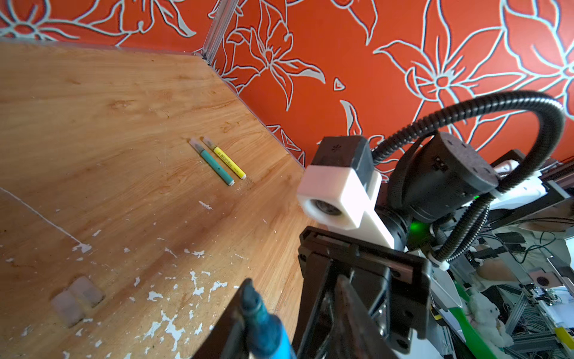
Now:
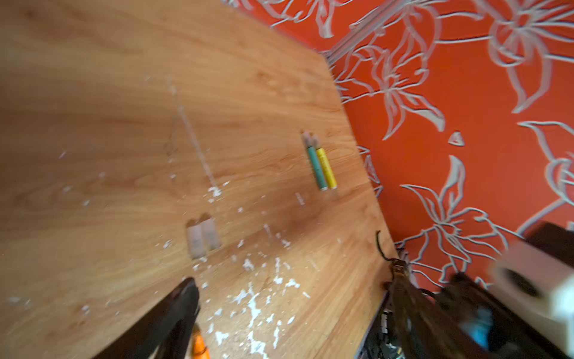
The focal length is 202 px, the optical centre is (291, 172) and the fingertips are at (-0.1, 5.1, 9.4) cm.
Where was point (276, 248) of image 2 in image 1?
[188, 264]
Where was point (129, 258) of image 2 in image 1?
out of view
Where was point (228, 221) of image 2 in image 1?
[112, 269]
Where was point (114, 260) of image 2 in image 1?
out of view
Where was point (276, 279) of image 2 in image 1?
[196, 291]
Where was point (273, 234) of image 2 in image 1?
[179, 253]
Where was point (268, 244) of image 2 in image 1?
[175, 265]
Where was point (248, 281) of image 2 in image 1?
[159, 310]
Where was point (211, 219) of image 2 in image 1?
[85, 277]
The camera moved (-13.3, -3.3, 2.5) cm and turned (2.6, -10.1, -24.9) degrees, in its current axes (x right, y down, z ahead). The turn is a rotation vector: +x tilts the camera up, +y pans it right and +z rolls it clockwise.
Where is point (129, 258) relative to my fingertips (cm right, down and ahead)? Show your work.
Match in image 1: out of view, so can't triangulate
Depth ≈ 20.0 cm
Right of the camera ≈ -16.1 cm
Down from the camera ≈ 8.0 cm
From the fingertips = (right, down, depth) − fingertips = (-16.1, 8.0, 20.0) − (-0.1, 5.1, 9.4) = (-16.0, 2.9, 10.6) cm
Would closing now pinch that exact spot? no
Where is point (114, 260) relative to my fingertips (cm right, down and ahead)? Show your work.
Match in image 1: out of view, so can't triangulate
Depth ≈ 19.2 cm
Right of the camera ≈ -17.0 cm
Down from the camera ≈ 7.9 cm
From the fingertips = (right, down, depth) − fingertips = (-17.0, 7.9, 19.2) − (-0.1, 5.1, 9.4) = (-16.9, 2.8, 9.8) cm
Would closing now pinch that exact spot? no
